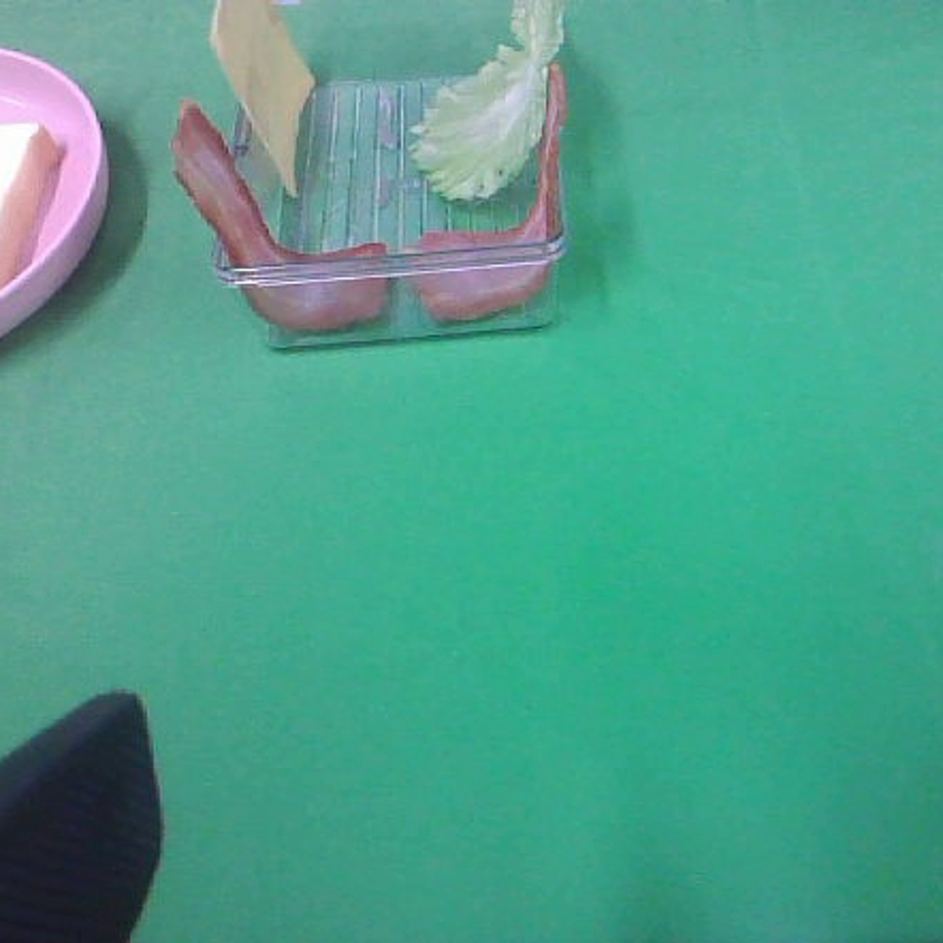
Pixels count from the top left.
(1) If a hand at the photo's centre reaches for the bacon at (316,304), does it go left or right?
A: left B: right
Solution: A
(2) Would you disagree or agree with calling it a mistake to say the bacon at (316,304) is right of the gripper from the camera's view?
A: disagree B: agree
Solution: B
